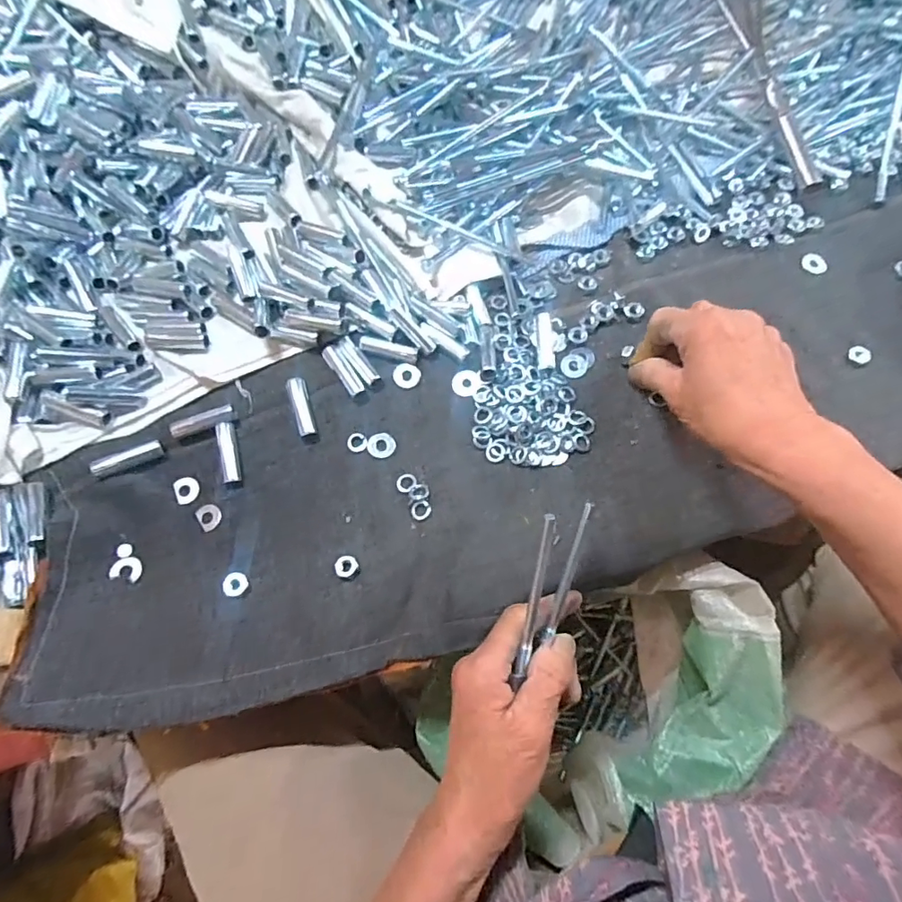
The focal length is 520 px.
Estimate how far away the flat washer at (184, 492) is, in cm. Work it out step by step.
Edge pixels: (186, 476), (186, 505)
Actual size ≈ 1.9 cm
Apparent size = 505 − 476 = 29 px
Depth = focal length × actual size ÷ apparent size = 520 × 1.9 ÷ 29 = 34.1 cm
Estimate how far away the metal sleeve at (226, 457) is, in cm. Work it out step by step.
Edge pixels: (223, 421), (233, 485)
Actual size ≈ 4.4 cm
Apparent size = √((233 − 223)² + (485 − 421)²) = 65 px
Depth = focal length × actual size ÷ apparent size = 520 × 4.4 ÷ 65 = 35.2 cm
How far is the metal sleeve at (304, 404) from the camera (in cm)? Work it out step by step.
Edge pixels: (294, 377), (309, 439)
Actual size ≈ 4.5 cm
Apparent size = √((309 − 294)² + (439 − 377)²) = 64 px
Depth = focal length × actual size ÷ apparent size = 520 × 4.5 ÷ 64 = 36.6 cm
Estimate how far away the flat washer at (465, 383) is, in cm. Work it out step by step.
Edge pixels: (451, 383), (482, 383)
Actual size ≈ 2.2 cm
Apparent size = 482 − 451 = 31 px
Depth = focal length × actual size ÷ apparent size = 520 × 2.2 ÷ 31 = 36.9 cm
